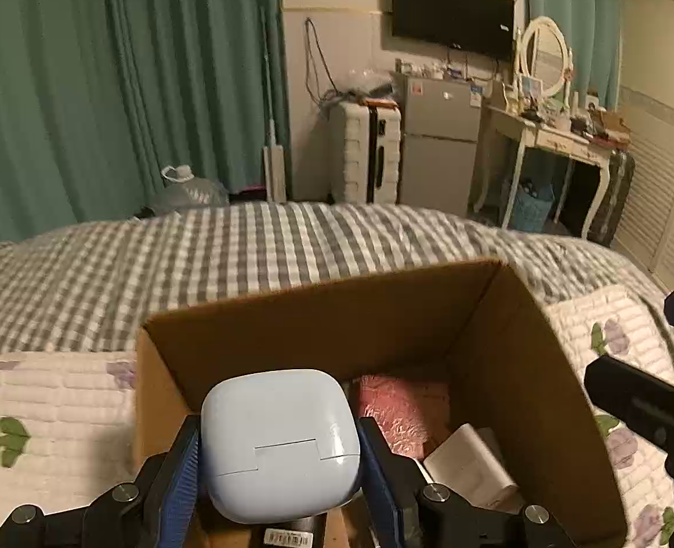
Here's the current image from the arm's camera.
From the viewpoint of this photo, pixel column 261, row 151 is 6.5 feet away.
The estimated depth of pixel column 536, row 107 from the camera is 5.1 feet.
Measured from the camera, pixel column 491, row 197 sits behind pixel column 552, row 476 by 6.2 feet.
Measured from the camera, the closer of pixel column 351, row 133 and pixel column 205, row 475 is pixel column 205, row 475.
Looking through the camera, pixel column 336, row 344 is about 0.7 feet away.
The estimated distance from pixel column 205, row 475 to pixel column 261, row 151 is 6.8 feet.
